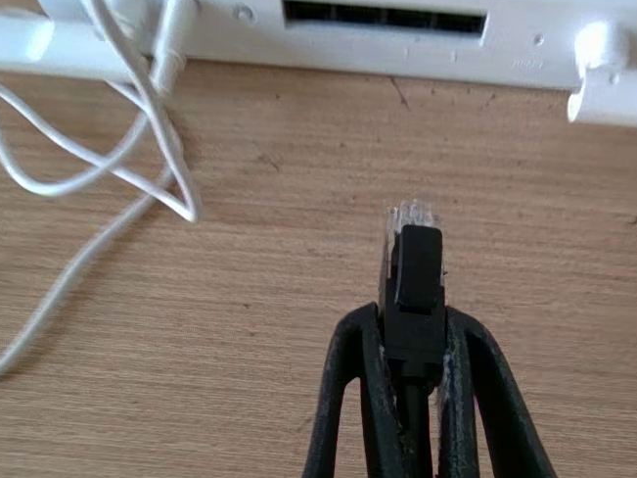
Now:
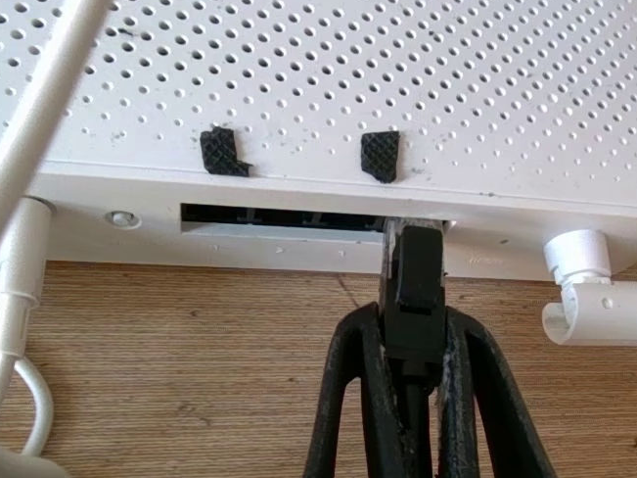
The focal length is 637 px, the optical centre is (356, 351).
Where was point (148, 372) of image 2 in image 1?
[240, 133]
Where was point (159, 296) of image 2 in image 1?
[256, 83]
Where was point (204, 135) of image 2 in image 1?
out of view
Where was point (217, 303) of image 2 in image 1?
[297, 90]
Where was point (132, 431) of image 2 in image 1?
[224, 170]
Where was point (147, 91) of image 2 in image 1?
out of view
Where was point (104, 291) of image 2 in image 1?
[218, 78]
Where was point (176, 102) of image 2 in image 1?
out of view
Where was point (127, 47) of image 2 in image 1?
out of view
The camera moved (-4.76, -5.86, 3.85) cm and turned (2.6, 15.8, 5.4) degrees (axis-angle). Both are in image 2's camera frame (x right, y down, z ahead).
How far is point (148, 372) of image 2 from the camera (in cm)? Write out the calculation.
Match in image 1: (240, 133)
Lens distortion: small
Corrected for the turn = (240, 133) rotated by (-2.6, -15.8, -5.4) degrees = (26, 167)
Shift in y = 167 − 372 = -205 px
Pixels from centre = 167 − 351 = -184 px
Depth = (focal length × move down − pixels from centre × move ahead) ÷ shift = (637 × (-5.86) − (-184) × 3.85) ÷ (-205) = (-3732.82 − (-708.4)) ÷ (-205) = -3024.42 ÷ (-205) = 14.8 cm
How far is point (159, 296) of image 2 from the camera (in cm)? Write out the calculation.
Match in image 1: (256, 83)
Lens distortion: small
Corrected for the turn = (256, 83) rotated by (-2.6, -15.8, -5.4) degrees = (40, 114)
Shift in y = 114 − 296 = -182 px
Pixels from centre = 114 − 351 = -237 px
Depth = (focal length × move down − pixels from centre × move ahead) ÷ shift = (637 × (-5.86) − (-237) × 3.85) ÷ (-182) = (-3732.82 − (-912.45)) ÷ (-182) = -2820.37 ÷ (-182) = 15.5 cm
